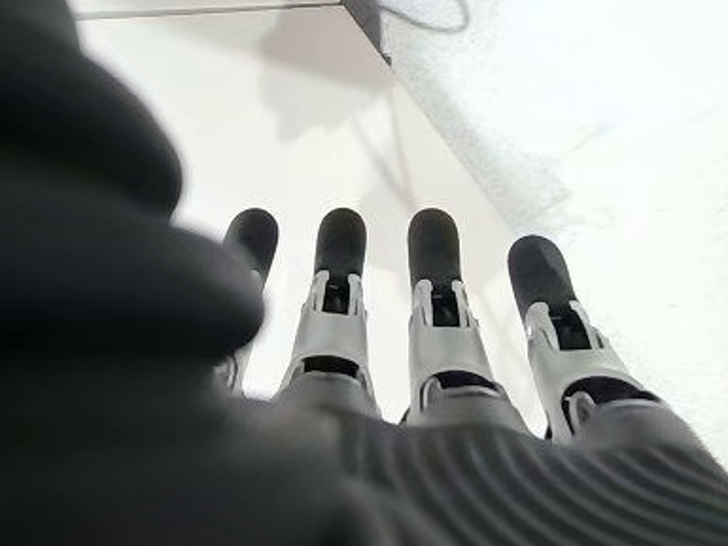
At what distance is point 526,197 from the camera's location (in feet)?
2.098

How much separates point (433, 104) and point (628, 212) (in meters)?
0.240

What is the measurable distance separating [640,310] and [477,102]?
0.303m

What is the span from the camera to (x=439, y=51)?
590 millimetres

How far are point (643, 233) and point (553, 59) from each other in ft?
0.705

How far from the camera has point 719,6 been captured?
0.518 metres

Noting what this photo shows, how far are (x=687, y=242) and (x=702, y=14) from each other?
0.234 meters

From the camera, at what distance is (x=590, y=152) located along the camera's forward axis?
0.601 metres

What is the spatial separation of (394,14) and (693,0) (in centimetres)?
28.2

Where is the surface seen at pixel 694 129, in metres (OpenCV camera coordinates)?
(0.331, -0.145, 0.572)

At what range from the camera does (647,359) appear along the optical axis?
0.691 m

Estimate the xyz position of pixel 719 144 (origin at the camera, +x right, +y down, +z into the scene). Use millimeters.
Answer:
(356, -130, 575)

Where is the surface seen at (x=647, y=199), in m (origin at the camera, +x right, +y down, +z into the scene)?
(0.301, -0.080, 0.613)

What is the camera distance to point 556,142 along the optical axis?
1.986ft

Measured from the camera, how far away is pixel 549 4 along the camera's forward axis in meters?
0.549

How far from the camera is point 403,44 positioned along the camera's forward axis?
59.5 centimetres

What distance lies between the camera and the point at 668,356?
0.684 meters

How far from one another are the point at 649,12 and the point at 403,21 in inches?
9.31
